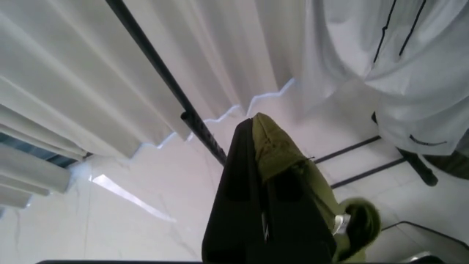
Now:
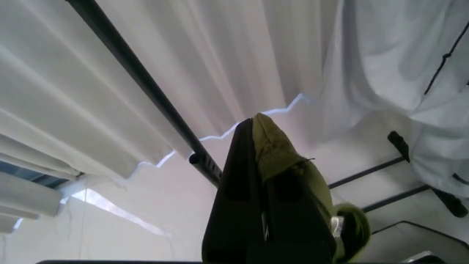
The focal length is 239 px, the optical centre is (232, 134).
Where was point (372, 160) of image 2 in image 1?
[357, 137]
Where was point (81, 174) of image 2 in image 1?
[88, 154]
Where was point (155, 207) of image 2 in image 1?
[156, 184]
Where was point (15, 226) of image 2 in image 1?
[28, 202]
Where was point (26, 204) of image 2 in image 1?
[38, 181]
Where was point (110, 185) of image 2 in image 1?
[114, 165]
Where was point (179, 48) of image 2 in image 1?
[176, 32]
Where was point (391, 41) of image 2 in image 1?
[349, 15]
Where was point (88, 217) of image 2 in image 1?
[94, 193]
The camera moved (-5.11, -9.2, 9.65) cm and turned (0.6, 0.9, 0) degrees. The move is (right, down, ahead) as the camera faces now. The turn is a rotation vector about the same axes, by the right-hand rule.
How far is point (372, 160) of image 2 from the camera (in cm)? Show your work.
Same point in image 1: (357, 137)
Lens distortion: small
With the camera's turn undone = (357, 137) rotated by (-0.6, -0.9, 0) degrees = (352, 139)
Disparity in y = 139 - 160 = -21 px
Pixels from centre = 139 - 134 = 5 px
Depth = (focal length * move down - pixels from centre * move ahead) / disparity = (239 * (-9.2) - 5 * 9.65) / (-21) = (-2198.8 - 48.25) / (-21) = -2247.05 / (-21) = 107.0 cm
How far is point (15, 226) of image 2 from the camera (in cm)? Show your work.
Same point in image 1: (28, 202)
Lens distortion: small
With the camera's turn undone = (28, 202) rotated by (-0.6, -0.9, 0) degrees = (21, 206)
Disparity in y = 206 - 226 = -20 px
Pixels from centre = 206 - 134 = 72 px
Depth = (focal length * move down - pixels from centre * move ahead) / disparity = (239 * (-9.2) - 72 * 9.65) / (-20) = (-2198.8 - 694.8) / (-20) = -2893.6 / (-20) = 144.7 cm
